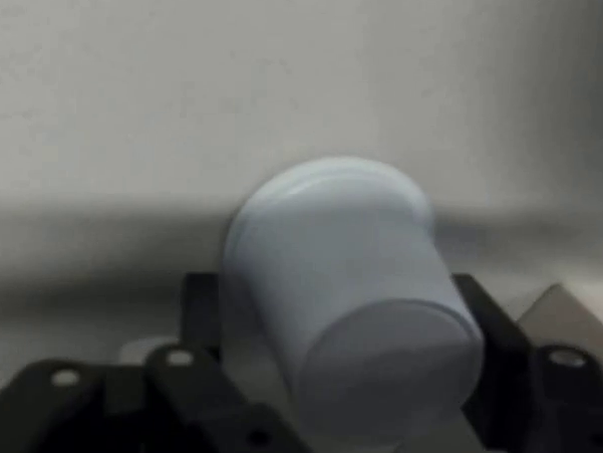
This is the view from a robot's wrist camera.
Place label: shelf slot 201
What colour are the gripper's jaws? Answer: Black or very dark grey.
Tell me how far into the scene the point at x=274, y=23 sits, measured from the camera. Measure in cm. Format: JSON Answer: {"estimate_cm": 14.8}
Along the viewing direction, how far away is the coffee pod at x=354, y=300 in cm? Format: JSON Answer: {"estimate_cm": 14.0}
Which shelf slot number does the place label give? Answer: The label gives shelf slot 201.
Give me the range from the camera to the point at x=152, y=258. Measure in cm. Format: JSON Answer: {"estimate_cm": 16.7}
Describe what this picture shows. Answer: A dark two-jawed gripper has a pale, cup-shaped object between its jaws, in front of a plain, light grey background.
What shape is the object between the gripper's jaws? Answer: It is shaped like a small tapered cup with a round, flat end and a wider rim.
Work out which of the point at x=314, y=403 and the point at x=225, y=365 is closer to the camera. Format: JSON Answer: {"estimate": "point at x=314, y=403"}
